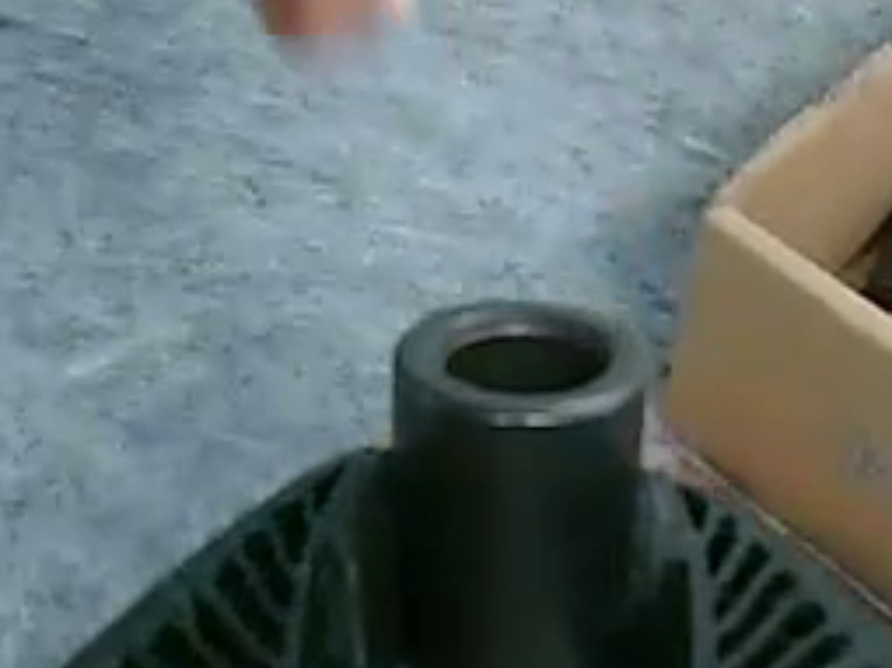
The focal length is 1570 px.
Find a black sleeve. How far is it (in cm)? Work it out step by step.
Location: (519, 536)
Endpoints: (397, 559), (659, 559)
Apparent span = 659 - 397 = 262 px
Actual span ≈ 1.9 cm
Depth = focal length * actual span / apparent span = 1570 * 1.9 / 262 = 11.4 cm
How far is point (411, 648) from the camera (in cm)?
11.5
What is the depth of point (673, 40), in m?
0.340
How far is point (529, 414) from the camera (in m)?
0.105
